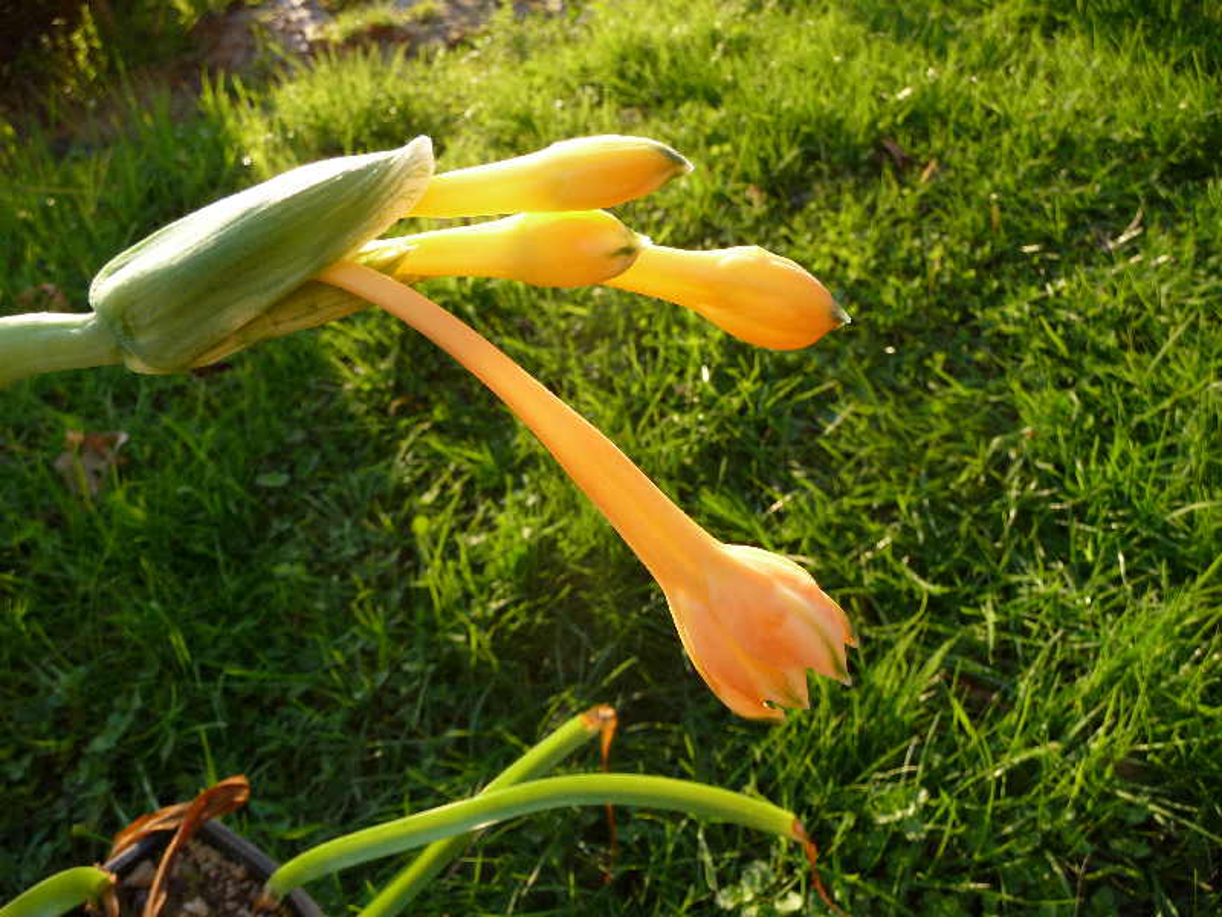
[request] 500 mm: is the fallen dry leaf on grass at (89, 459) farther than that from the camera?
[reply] yes
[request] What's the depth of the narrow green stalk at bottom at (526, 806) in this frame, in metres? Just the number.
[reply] 0.507
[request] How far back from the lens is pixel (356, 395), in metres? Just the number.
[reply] 0.980
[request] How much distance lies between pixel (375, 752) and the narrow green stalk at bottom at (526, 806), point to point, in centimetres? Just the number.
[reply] 28.6
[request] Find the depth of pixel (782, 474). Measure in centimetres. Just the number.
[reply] 87.8
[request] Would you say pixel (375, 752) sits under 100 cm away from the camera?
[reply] yes
